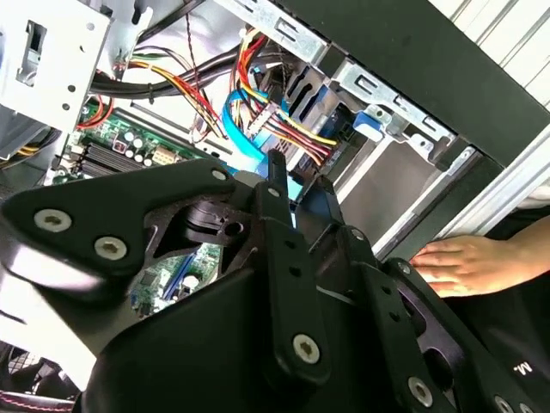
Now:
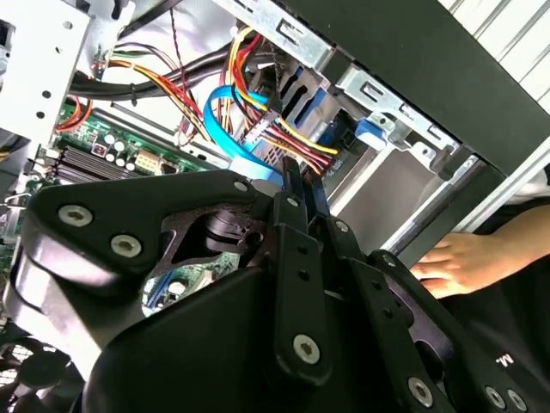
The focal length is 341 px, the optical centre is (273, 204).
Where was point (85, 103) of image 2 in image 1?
[107, 103]
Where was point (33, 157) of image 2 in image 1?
[60, 153]
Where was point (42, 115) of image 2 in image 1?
[67, 107]
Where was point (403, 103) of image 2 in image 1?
[397, 95]
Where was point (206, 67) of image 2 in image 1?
[217, 67]
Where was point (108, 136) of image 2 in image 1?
[128, 133]
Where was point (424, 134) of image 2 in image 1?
[419, 126]
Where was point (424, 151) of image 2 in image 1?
[422, 143]
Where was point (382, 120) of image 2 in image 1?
[379, 113]
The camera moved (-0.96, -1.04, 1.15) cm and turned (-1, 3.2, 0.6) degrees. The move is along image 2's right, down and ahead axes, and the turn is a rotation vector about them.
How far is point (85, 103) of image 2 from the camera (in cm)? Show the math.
In image 1: (107, 103)
Lens distortion: small
Corrected for the turn = (107, 103) rotated by (1, -3.2, -0.6) degrees = (81, 95)
Disparity in y = 95 − 103 = -8 px, too small to triangulate
Depth by eye ≈ 27.8 cm
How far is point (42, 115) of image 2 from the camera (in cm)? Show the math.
In image 1: (67, 107)
Lens distortion: small
Corrected for the turn = (67, 107) rotated by (1, -3.2, -0.6) degrees = (38, 99)
Disparity in y = 99 − 115 = -16 px
Pixels from centre = 99 − 204 = -105 px
Depth = (focal length × move down − pixels from centre × move ahead) / disparity = (341 × (-1.04) − (-105) × 1.15) / (-16) = (-354.64 − (-120.75)) / (-16) = -233.89 / (-16) = 14.6 cm
